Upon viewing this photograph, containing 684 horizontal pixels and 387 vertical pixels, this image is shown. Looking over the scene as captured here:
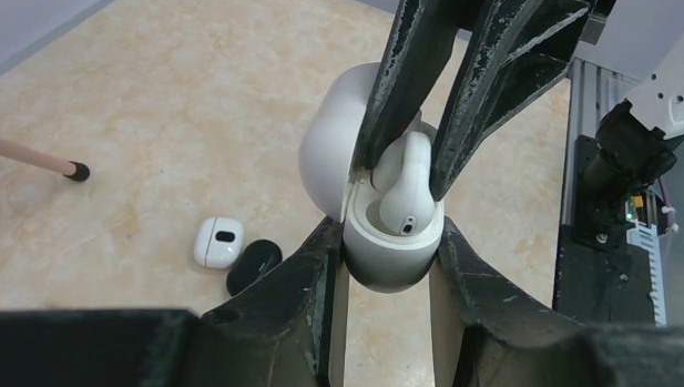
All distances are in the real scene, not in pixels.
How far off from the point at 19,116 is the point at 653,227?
79.1 centimetres

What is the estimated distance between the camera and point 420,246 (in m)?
0.11

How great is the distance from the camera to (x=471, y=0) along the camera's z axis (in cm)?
14.1

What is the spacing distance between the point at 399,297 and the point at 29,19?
0.60 meters

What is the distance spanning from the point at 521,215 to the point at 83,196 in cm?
49.8

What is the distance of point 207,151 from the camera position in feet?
1.91

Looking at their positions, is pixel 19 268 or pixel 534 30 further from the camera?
pixel 19 268

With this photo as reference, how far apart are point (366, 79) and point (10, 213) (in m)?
0.51

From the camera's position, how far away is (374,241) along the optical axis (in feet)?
0.35

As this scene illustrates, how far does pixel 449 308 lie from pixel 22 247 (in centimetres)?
51.0

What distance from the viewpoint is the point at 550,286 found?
20.88 inches

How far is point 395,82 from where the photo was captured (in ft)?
0.37

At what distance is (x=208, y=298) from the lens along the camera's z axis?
47.6 cm

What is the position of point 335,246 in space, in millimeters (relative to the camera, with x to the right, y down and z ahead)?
(-1, 12, 115)

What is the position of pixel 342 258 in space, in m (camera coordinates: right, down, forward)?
(0.000, 0.016, 0.118)

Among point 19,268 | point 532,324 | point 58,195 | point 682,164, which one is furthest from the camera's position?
point 682,164

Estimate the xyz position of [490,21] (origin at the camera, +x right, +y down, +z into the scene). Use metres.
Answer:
(0.034, -0.040, 0.106)

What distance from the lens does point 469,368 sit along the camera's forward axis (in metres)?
0.07

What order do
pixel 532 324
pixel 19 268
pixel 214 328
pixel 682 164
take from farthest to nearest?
pixel 682 164 → pixel 19 268 → pixel 532 324 → pixel 214 328

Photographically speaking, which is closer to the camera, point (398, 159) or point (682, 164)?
point (398, 159)

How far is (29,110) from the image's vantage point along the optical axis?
0.58 meters

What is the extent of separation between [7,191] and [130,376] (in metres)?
0.58
